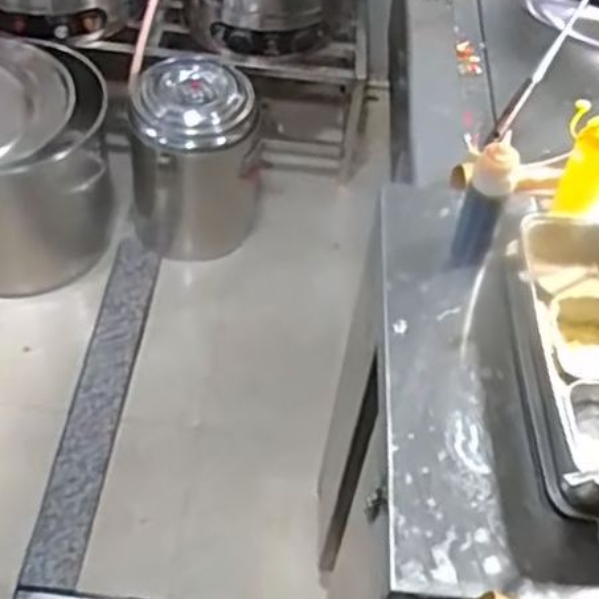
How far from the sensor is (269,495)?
5.118 feet

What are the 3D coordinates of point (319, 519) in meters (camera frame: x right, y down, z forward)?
(0.032, 0.357, 1.523)

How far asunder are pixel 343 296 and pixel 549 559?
39.49 inches

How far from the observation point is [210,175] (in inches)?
68.88

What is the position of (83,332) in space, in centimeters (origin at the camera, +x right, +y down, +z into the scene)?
(-43.5, 6.2, 179.1)

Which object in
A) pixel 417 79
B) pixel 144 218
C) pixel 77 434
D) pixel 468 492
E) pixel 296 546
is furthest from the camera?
pixel 144 218

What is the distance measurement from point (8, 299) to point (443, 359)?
44.53 inches

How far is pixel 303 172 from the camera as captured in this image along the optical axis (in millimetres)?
2066

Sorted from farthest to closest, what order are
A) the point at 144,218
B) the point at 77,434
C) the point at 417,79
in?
the point at 144,218 > the point at 77,434 > the point at 417,79

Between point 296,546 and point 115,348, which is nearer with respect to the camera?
point 296,546

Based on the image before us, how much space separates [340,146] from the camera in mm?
2024

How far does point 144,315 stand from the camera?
1.817m

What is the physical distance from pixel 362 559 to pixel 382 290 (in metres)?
0.652

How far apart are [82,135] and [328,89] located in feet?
2.466

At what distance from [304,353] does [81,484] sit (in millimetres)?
469

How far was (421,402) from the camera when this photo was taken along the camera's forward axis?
2.967 feet

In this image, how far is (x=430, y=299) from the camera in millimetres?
972

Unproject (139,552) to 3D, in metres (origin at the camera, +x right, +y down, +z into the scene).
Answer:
(-0.268, 0.415, 1.542)

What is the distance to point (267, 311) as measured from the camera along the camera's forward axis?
1.792m

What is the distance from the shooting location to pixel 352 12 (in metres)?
2.030

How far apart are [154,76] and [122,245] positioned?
1.196ft

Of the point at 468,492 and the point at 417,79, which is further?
the point at 417,79
